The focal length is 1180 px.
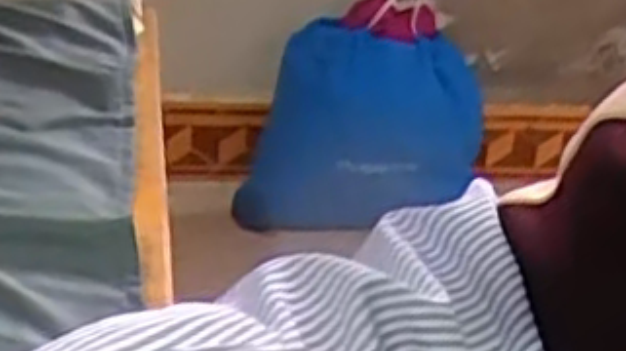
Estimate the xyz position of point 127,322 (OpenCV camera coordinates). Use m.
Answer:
(-0.048, 0.038, 0.312)

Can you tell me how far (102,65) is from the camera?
0.879 metres

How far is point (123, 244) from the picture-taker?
2.004 ft

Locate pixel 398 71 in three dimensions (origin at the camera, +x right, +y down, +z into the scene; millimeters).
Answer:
(120, -146, 1642)

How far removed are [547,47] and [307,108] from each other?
0.464 metres

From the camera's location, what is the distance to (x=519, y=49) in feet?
6.065

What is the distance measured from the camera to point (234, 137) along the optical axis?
74.95 inches

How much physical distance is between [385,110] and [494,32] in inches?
10.82

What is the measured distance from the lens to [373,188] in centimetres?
173.0

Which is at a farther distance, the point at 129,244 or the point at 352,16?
the point at 352,16

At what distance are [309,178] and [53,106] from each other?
892 millimetres

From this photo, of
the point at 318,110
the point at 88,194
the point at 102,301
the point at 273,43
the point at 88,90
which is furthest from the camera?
the point at 273,43

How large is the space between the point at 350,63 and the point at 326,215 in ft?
0.845

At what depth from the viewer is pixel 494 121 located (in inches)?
74.59

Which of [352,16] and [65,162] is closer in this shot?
[65,162]

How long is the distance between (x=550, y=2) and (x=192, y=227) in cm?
66.8

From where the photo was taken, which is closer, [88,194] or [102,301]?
[102,301]

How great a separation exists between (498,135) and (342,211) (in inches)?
12.71

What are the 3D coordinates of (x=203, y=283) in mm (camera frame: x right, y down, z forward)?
(-172, 171, 1881)

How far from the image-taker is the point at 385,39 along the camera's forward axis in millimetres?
1628

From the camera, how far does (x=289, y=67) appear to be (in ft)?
5.397

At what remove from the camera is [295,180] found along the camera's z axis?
5.481 feet

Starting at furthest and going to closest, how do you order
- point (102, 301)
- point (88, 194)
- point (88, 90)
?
point (88, 90) → point (88, 194) → point (102, 301)
